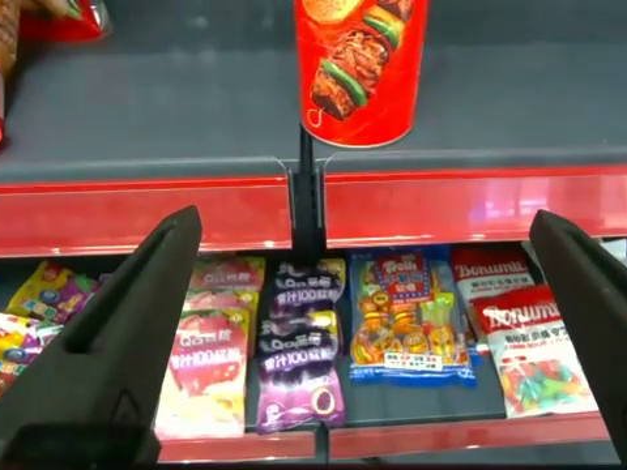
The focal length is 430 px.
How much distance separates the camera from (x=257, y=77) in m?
0.282

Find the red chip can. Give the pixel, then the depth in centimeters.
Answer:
(358, 71), 19.7 centimeters

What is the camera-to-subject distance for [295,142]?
0.762ft

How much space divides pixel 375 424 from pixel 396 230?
374mm

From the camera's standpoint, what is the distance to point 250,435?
51.2 centimetres

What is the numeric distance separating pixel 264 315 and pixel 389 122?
1.456ft

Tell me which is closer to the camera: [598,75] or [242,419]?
[598,75]

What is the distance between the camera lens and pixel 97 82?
0.930 ft

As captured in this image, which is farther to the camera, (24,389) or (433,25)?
(433,25)

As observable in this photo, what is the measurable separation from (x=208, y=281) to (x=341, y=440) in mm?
294

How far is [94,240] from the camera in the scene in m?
0.231

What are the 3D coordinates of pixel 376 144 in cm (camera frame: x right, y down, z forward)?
(3.4, -4.8, 22.4)

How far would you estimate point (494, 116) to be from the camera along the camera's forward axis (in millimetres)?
242

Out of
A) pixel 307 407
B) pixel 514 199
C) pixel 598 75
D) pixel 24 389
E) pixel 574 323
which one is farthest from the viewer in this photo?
pixel 307 407

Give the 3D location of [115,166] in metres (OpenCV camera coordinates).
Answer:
(-0.100, -0.035, 0.221)

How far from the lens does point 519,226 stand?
8.68 inches

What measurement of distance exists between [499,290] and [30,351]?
67.4cm

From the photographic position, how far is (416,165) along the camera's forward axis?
8.46 inches
